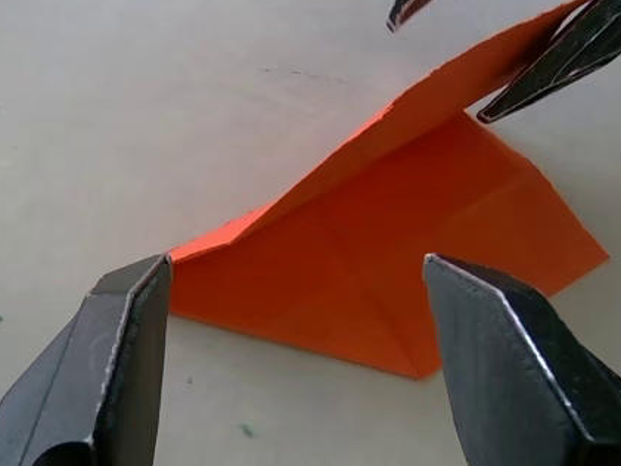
Between the spot at (547, 429) and the spot at (348, 221), the one more in the foreground is the spot at (547, 429).
The camera sees the spot at (390, 342) at a depth of 170 mm.
Comparing the spot at (276, 75) with the spot at (552, 33), the object at greater depth is the spot at (276, 75).
Compared with the spot at (576, 298), the spot at (334, 98) is farther from the lens by 39 mm.
